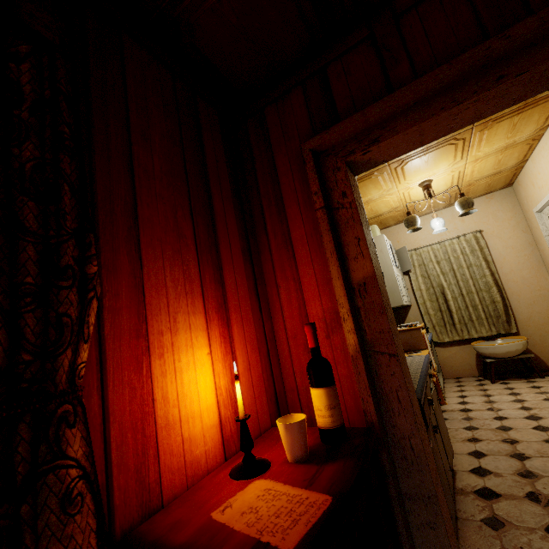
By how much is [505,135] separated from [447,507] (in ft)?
11.8

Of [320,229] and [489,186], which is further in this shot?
[489,186]

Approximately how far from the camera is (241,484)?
0.90m

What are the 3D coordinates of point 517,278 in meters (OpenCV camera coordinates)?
(3.91, 0.06, 4.41)

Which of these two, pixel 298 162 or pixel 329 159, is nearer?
pixel 329 159

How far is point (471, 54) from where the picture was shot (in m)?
1.19

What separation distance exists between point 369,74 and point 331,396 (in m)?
1.70

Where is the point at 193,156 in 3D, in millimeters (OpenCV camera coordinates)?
(-440, -640, 1490)

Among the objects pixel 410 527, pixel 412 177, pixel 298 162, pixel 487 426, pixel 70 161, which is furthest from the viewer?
pixel 412 177

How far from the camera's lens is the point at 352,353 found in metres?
1.34

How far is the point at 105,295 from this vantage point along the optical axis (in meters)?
0.89

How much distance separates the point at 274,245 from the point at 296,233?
170 millimetres

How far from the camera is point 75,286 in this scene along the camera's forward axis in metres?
0.67

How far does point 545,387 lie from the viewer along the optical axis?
3.50 meters

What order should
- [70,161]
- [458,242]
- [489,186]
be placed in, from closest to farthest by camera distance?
[70,161], [489,186], [458,242]

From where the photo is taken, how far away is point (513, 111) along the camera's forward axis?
267 centimetres

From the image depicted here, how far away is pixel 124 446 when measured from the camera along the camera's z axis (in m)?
0.82

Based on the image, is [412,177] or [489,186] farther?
[489,186]

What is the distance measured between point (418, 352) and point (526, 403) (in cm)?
129

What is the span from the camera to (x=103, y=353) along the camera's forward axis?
842 millimetres

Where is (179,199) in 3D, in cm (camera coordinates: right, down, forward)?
(-45, -36, 131)

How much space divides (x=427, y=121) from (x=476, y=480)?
2427 millimetres

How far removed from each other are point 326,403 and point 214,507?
51 centimetres
